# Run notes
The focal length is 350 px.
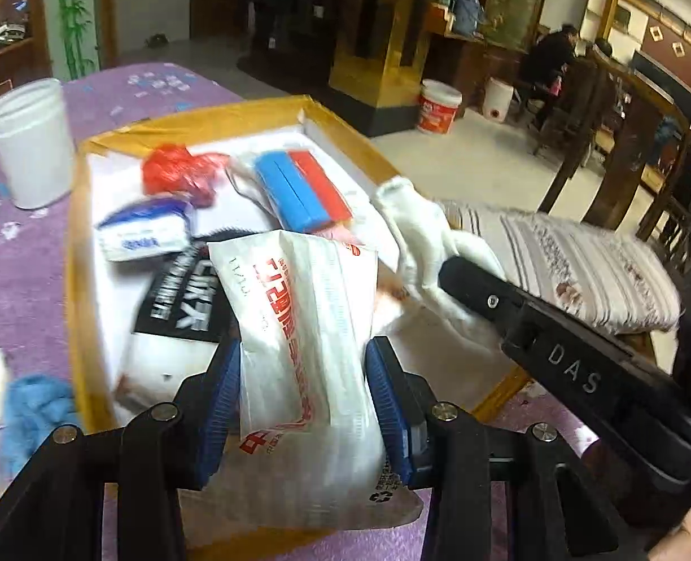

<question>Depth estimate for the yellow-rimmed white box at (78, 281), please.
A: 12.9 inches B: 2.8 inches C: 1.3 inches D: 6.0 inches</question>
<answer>D</answer>
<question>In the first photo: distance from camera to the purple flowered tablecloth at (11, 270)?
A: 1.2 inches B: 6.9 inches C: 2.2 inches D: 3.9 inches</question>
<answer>B</answer>
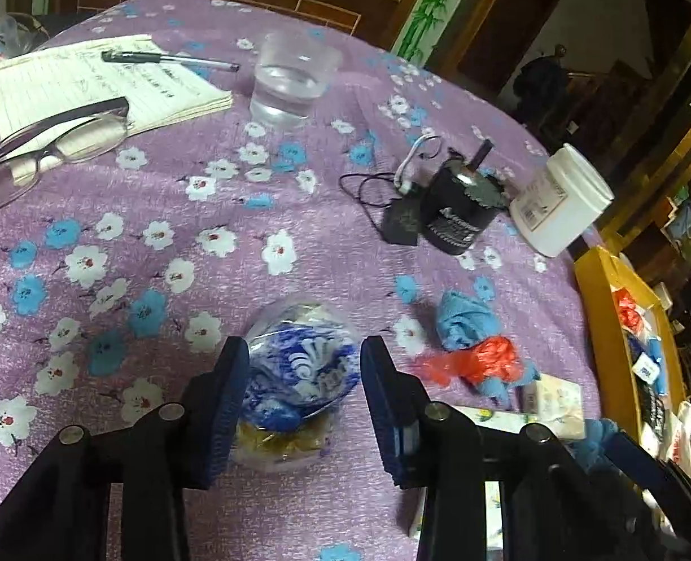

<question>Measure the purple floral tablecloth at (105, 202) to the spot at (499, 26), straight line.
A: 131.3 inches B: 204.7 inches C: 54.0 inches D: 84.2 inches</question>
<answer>B</answer>
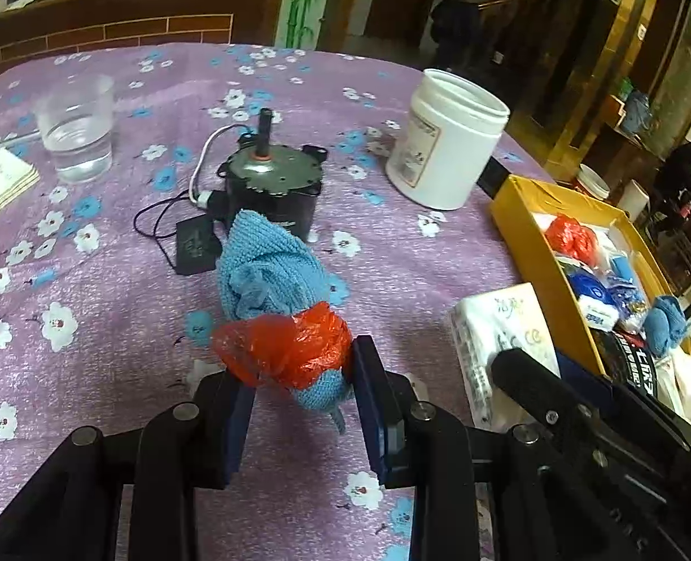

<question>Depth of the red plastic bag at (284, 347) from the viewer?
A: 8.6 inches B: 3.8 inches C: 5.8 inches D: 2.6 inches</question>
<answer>B</answer>
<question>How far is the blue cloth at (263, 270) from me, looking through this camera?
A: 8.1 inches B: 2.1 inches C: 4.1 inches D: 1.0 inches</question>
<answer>C</answer>
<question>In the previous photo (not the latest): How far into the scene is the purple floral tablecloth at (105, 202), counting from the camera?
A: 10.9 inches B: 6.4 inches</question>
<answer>B</answer>
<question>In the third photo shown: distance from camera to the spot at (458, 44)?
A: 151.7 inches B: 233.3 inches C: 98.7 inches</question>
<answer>C</answer>
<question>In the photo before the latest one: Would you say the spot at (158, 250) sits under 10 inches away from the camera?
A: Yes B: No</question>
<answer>A</answer>
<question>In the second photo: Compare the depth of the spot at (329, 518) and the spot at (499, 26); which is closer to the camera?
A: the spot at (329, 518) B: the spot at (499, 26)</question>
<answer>A</answer>
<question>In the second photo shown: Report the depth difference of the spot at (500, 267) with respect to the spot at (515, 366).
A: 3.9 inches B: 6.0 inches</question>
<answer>A</answer>
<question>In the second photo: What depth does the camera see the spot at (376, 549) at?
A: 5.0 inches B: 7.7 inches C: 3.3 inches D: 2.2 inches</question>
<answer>A</answer>
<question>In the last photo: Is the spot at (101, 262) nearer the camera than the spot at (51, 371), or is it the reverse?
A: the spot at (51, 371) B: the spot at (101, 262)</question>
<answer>A</answer>
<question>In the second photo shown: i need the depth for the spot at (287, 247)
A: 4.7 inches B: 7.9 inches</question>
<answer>B</answer>
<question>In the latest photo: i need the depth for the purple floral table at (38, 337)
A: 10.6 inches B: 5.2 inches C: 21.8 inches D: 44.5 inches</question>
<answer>B</answer>
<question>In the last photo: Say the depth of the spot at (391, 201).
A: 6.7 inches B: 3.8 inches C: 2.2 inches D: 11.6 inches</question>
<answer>D</answer>
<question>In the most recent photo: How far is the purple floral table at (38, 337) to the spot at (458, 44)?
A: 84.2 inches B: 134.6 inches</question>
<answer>B</answer>
